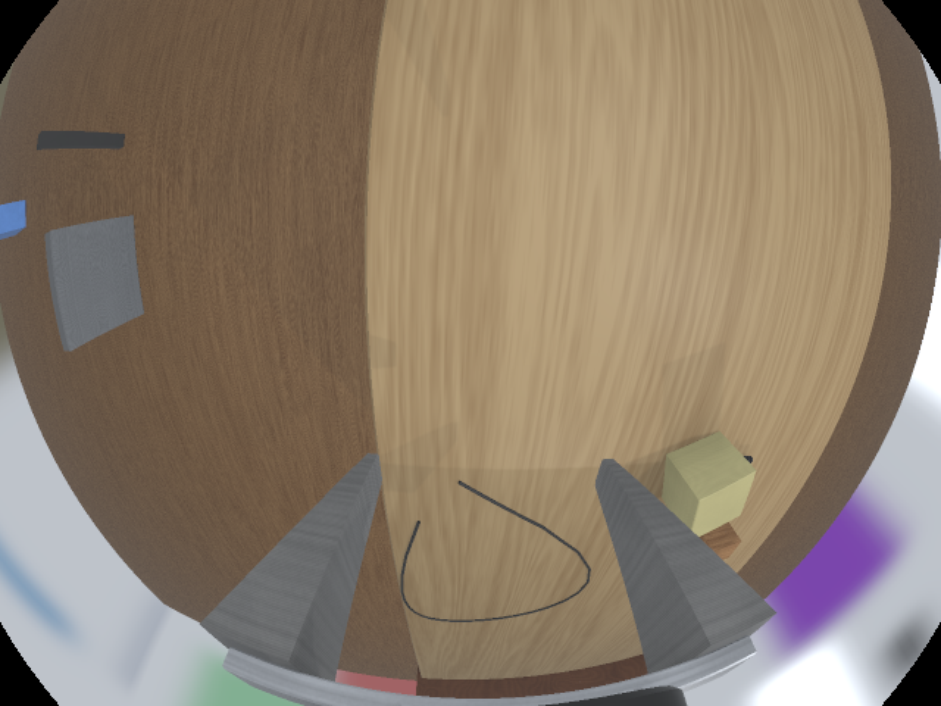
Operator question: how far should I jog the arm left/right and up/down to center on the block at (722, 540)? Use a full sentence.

You point straight at the block at (722, 540) after moving 263 millimetres right and 199 millimetres down.

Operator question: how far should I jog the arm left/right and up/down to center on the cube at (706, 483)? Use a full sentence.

You point straight at the cube at (706, 483) after moving 165 millimetres right and 79 millimetres down.

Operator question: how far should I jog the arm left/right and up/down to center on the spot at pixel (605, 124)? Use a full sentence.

You point straight at the spot at pixel (605, 124) after moving 66 millimetres right and 145 millimetres up.

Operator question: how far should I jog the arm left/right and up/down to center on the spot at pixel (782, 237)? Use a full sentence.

You point straight at the spot at pixel (782, 237) after moving 229 millimetres right and 102 millimetres up.

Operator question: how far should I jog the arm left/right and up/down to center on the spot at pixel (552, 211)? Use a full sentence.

You point straight at the spot at pixel (552, 211) after moving 36 millimetres right and 91 millimetres up.

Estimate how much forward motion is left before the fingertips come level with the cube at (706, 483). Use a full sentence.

The along-axis distance from the fingertips to the cube at (706, 483) works out to 57 millimetres.

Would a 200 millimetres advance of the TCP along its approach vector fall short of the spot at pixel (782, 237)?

No

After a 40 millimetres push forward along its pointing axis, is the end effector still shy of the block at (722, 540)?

Yes

